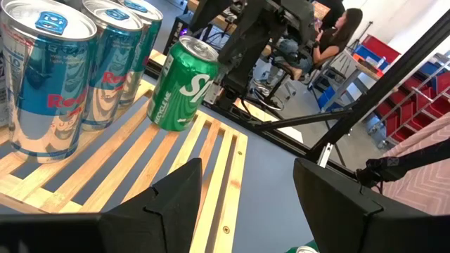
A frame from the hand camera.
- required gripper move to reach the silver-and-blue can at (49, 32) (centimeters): left by 12.3; up by 6.4; forward by 5.7
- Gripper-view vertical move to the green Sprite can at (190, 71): up
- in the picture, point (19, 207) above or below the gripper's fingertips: below
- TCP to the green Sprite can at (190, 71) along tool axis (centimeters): 16.9
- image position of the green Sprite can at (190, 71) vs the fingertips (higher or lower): higher
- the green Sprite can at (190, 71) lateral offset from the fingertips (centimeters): left by 5.3
